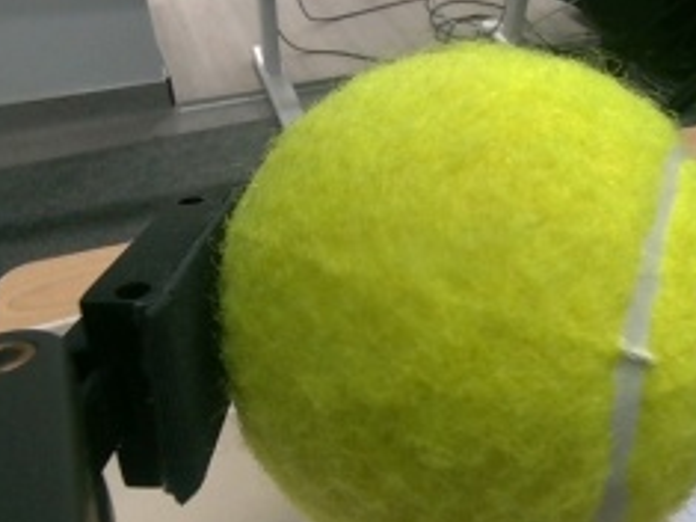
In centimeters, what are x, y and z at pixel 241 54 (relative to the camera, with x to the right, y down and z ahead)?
(-30.9, -61.0, 197.8)

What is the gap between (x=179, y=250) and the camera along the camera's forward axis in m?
0.088

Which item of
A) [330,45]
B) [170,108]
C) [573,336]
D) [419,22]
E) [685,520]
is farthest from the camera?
[419,22]

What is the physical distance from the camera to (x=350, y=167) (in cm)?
5.6

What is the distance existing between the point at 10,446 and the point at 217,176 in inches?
59.97

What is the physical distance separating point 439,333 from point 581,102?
0.081 ft

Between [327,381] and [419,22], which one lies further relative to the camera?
[419,22]

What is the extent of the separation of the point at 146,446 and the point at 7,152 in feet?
5.613

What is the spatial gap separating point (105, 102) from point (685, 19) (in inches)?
59.95

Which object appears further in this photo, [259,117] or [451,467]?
[259,117]

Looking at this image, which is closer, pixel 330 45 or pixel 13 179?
pixel 13 179

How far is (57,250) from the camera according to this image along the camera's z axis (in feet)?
4.517

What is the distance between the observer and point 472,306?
4.9cm

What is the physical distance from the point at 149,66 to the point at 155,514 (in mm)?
1575

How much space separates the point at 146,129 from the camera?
66.26 inches

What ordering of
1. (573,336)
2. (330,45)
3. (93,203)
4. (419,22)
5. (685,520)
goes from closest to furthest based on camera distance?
1. (573,336)
2. (685,520)
3. (93,203)
4. (330,45)
5. (419,22)

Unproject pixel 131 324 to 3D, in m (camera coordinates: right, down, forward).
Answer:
(-0.024, 0.007, 0.077)

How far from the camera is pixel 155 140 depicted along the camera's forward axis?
1644 millimetres

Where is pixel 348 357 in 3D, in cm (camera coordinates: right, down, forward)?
(0.0, 0.8, 5.4)

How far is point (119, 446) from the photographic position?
84 mm

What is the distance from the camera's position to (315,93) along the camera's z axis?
1.836 meters

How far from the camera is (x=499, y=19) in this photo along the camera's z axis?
2.193 m

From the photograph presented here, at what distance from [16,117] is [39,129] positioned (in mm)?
54
